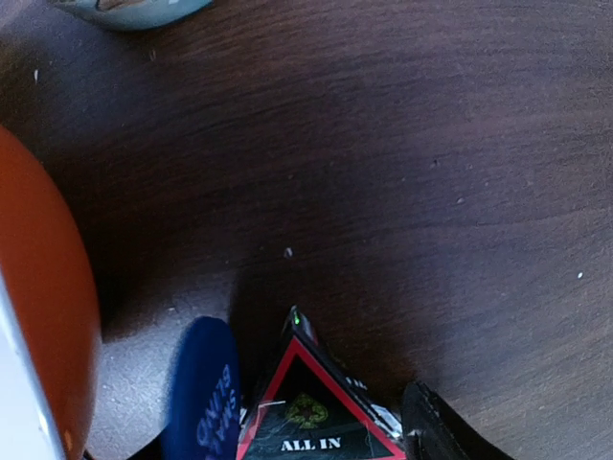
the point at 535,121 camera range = 78 millimetres
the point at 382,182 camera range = 83 millimetres
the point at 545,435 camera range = 97 millimetres
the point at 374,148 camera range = 82 millimetres
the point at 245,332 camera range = 90 millimetres
